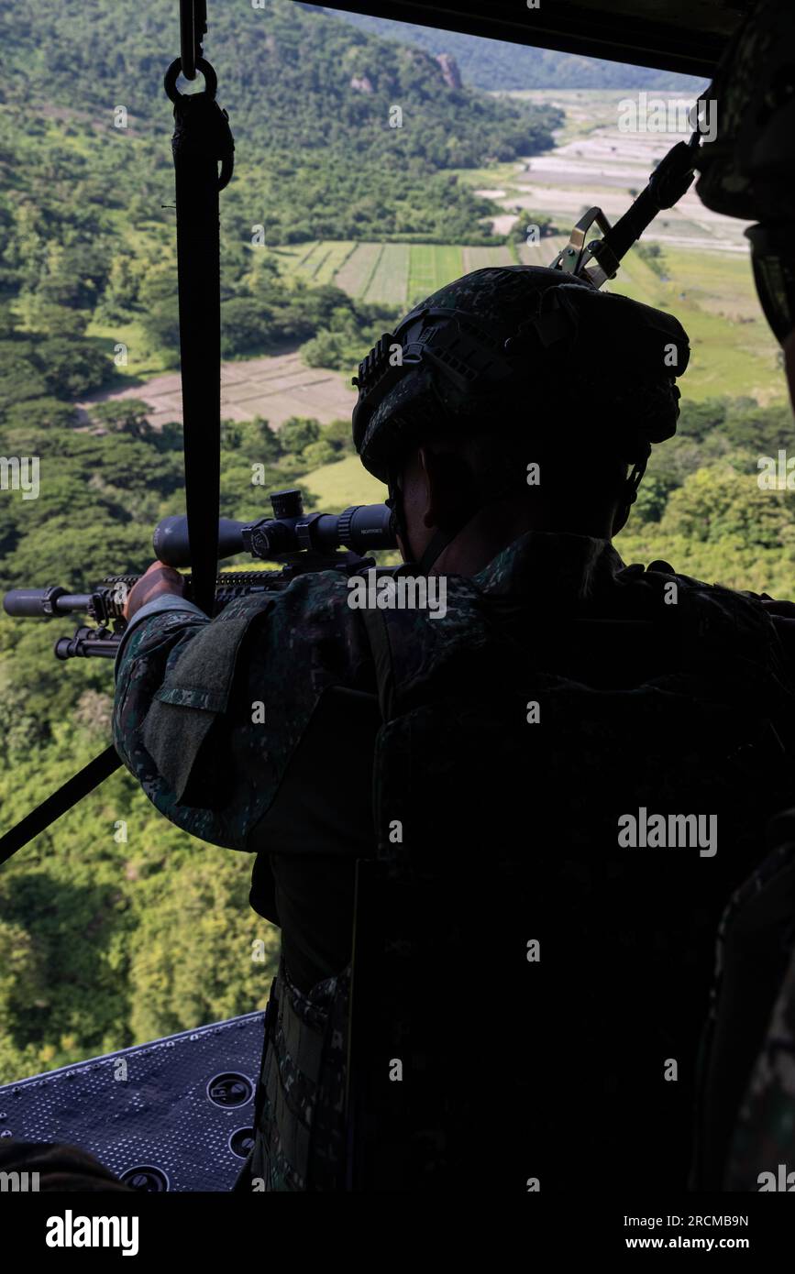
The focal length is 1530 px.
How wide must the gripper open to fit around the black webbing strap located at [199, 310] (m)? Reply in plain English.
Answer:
The black webbing strap located at [199, 310]: about 0.04m.
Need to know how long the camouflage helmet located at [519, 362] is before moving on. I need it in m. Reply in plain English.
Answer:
Roughly 0.27m at its longest.
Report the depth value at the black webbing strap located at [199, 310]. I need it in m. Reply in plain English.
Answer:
Estimated at 1.47m.
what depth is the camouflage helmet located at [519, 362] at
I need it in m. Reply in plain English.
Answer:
1.21m.
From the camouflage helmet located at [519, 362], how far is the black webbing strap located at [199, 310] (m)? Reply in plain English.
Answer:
About 0.40m, straight-line.
